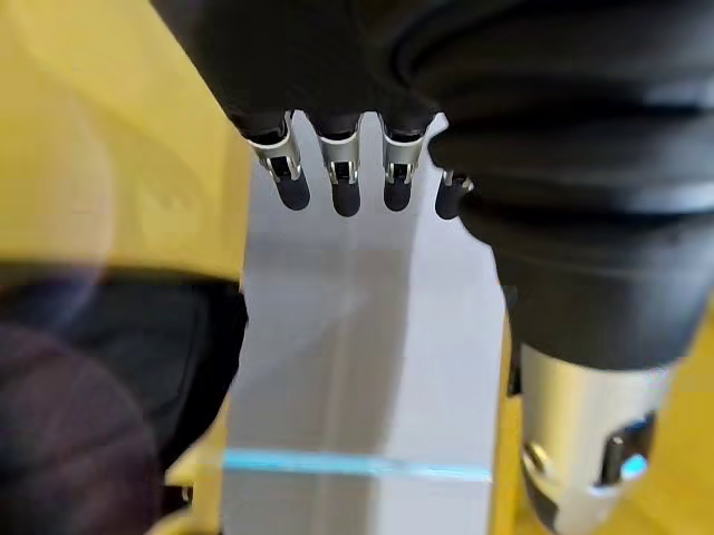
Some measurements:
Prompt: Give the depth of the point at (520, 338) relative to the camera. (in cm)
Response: I'd say 6.7 cm.

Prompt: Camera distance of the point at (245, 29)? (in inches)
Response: About 2.6 in from the camera.

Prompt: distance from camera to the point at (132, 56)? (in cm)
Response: Estimated at 21.0 cm.

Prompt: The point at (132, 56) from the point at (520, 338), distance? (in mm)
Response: My estimate is 268 mm.

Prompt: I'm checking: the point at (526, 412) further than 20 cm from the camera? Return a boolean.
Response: False

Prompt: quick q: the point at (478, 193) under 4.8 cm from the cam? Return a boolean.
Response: False

